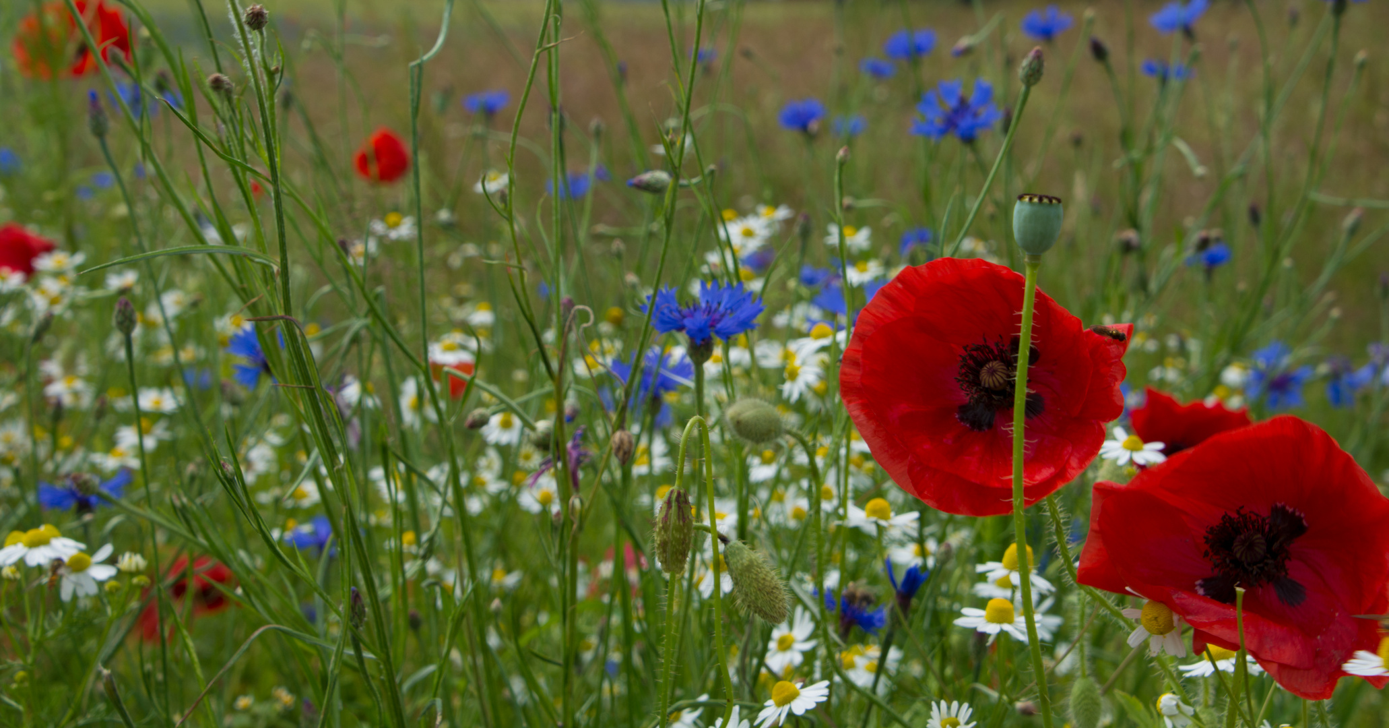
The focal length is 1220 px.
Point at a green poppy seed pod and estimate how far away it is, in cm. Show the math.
Position in the image: (674, 532)
Endpoints: (671, 575), (677, 488)
Size in pixels = sqrt((677 - 671)^2 + (575 - 488)^2) = 87 px
Physical size: about 1.8 cm
Distance from the camera = focal length * physical size / size in pixels = 1220 * 1.8 / 87 = 25.2 cm
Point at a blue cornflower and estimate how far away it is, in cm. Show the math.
Position in the image: (707, 313)
Endpoints: (652, 315), (763, 307)
Size in pixels = sqrt((763 - 652)^2 + (315 - 307)^2) = 111 px
Physical size: about 3.1 cm
Distance from the camera = focal length * physical size / size in pixels = 1220 * 3.1 / 111 = 34.1 cm
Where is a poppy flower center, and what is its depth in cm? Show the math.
Position in the image: (1253, 555)
Endpoints: (1196, 588), (1306, 522)
Size in pixels = sqrt((1306 - 1196)^2 + (588 - 522)^2) = 128 px
Physical size: about 2.9 cm
Distance from the camera = focal length * physical size / size in pixels = 1220 * 2.9 / 128 = 27.6 cm
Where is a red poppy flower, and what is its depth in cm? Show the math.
Position in the image: (967, 387)
Endpoints: (845, 353), (1117, 417)
Size in pixels = sqrt((1117 - 845)^2 + (417 - 353)^2) = 279 px
Physical size: about 6.8 cm
Distance from the camera = focal length * physical size / size in pixels = 1220 * 6.8 / 279 = 29.7 cm
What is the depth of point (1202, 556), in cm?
28.1
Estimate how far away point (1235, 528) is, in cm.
28.3
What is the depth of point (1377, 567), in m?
0.255
